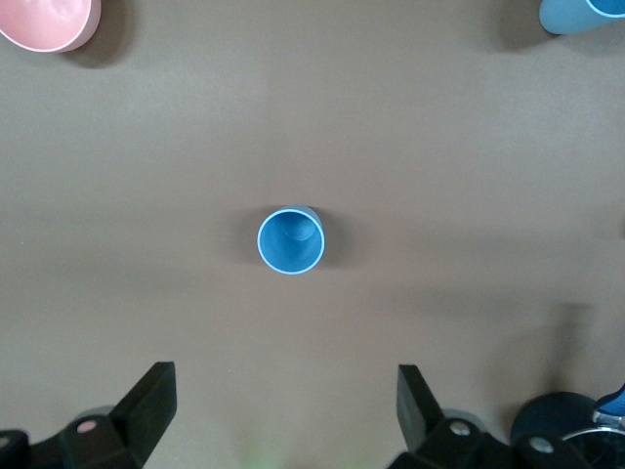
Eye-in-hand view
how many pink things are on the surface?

there's just one, partly cut off at the top left.

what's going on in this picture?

a robot gripper hovers over a plain light grey surface with a small blue cup in the middle and a few other items around the edges, including a pink bowl or cup.

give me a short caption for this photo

gripper above scattered cups and kitchenware

Which has the lower depth value, the spot at pixel (366, 78) or the spot at pixel (73, 372)?

The spot at pixel (366, 78).

Tell me the distance from the camera to the empty cup at (289, 240). Answer in millimetres. A rough figure will do.

537 mm.

